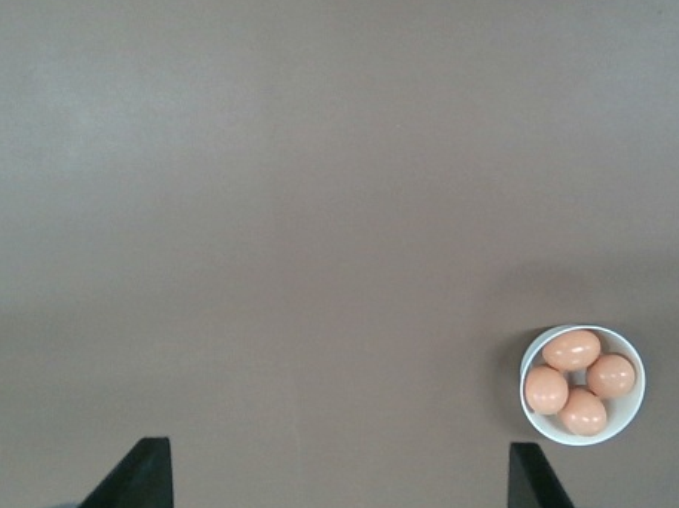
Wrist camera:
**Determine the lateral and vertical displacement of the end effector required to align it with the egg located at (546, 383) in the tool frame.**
right by 166 mm, down by 112 mm

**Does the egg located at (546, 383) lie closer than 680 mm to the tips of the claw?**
yes

